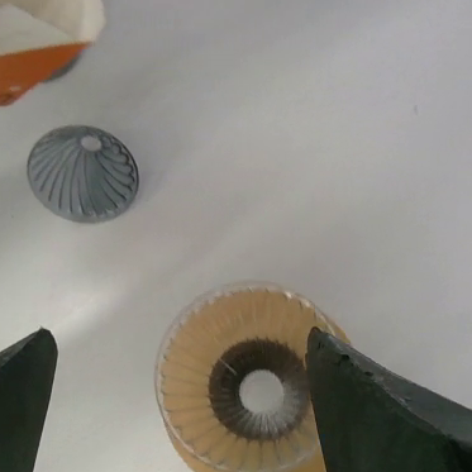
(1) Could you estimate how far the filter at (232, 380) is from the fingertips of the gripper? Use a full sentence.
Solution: The filter at (232, 380) is located 15.7 cm from the end effector's fingertips.
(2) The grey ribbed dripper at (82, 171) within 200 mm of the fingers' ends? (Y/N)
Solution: N.
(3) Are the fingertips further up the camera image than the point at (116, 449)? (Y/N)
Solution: Y.
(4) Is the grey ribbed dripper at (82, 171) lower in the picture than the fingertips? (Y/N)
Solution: N.
